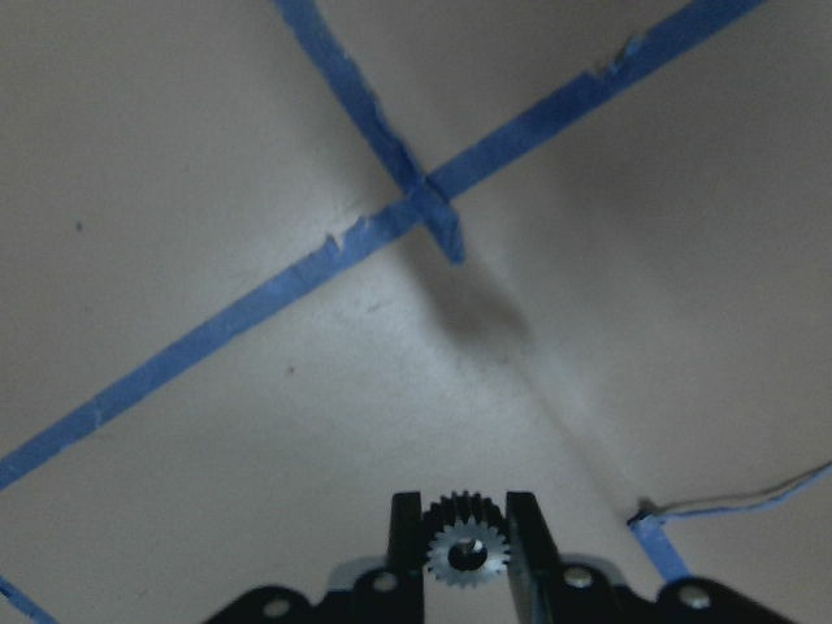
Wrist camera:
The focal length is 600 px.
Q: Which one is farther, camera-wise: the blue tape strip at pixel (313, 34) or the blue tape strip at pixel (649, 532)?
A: The blue tape strip at pixel (649, 532).
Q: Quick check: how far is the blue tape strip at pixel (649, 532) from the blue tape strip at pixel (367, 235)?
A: They're about 0.150m apart.
